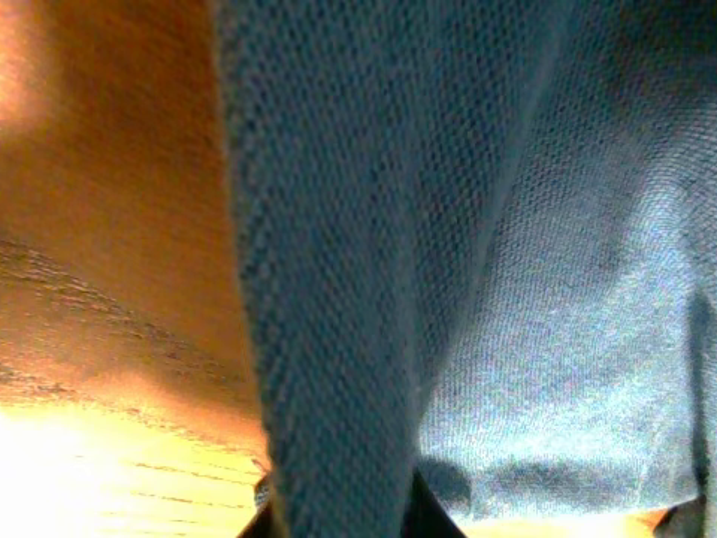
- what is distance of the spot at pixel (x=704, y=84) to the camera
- Estimated at 69 mm.
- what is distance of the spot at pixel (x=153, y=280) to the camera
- Estimated at 61 mm.
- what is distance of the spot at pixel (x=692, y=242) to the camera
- Estimated at 86 mm.
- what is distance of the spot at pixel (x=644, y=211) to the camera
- Estimated at 82 mm.
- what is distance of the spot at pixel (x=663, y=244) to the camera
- Estimated at 87 mm.
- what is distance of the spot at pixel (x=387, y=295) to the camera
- Estimated at 69 mm.
